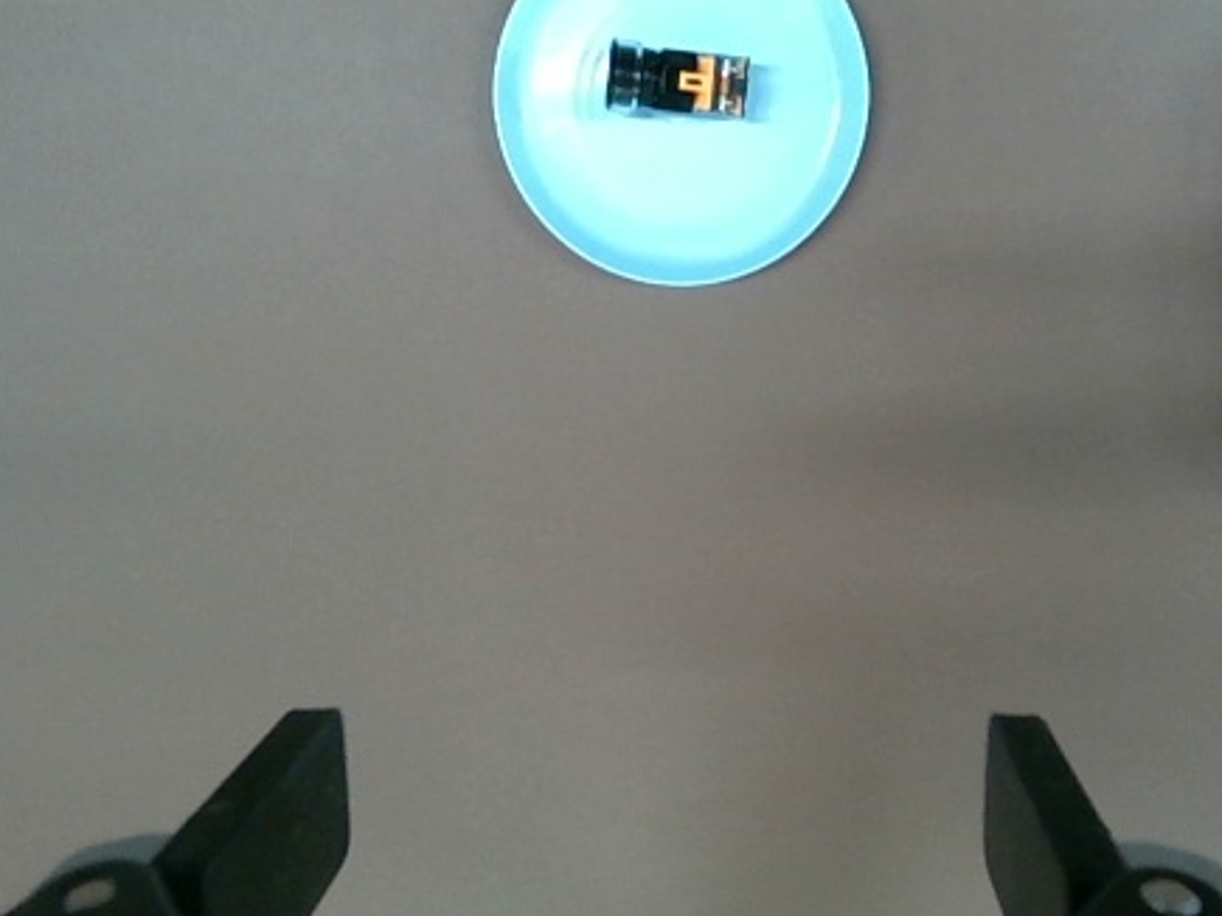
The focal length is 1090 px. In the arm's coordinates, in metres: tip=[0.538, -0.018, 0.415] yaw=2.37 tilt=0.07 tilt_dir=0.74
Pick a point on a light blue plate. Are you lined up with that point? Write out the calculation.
Light blue plate: pixel (658, 198)
Going straight down, the gripper lands at: (718, 353)
Offset right in the image ≈ -0.029 m
Offset up in the image ≈ 0.082 m
Image right, in the arm's axes = (cos(yaw), sin(yaw)) = (cos(2.37), sin(2.37)) = (-0.717, 0.697)
Image up, in the arm's axes = (-sin(yaw), cos(yaw)) = (-0.697, -0.717)
Move = offset right · image right + offset up · image up = -0.029 · (-0.717, 0.697) + 0.082 · (-0.697, -0.717) = (-0.036, -0.079) m
New position = tip + move = (0.538, -0.018) + (-0.036, -0.079) = (0.502, -0.097) m
Distance to move = √((-0.036)² + (-0.079)²) = 0.087 m
Lined up (within 0.02 m)? 0.087 ≥ 0.02, so no
